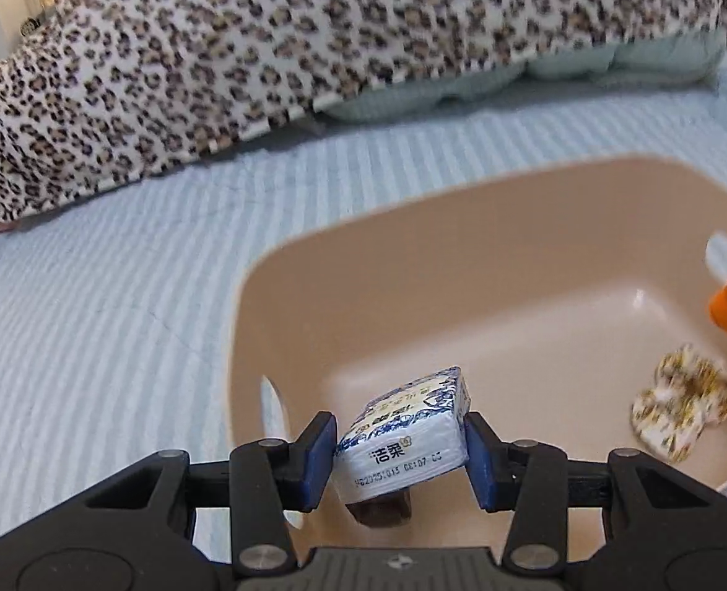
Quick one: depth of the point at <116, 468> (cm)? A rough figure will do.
The camera is 28 cm from the point at <116, 468>.

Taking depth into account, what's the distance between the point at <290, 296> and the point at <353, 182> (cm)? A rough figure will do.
Best guess: 26 cm.

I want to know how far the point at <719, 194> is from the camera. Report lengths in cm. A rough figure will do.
Maybe 22 cm.

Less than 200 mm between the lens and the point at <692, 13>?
no

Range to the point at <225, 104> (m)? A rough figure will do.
Close to 0.54 m.

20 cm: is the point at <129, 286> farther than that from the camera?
yes

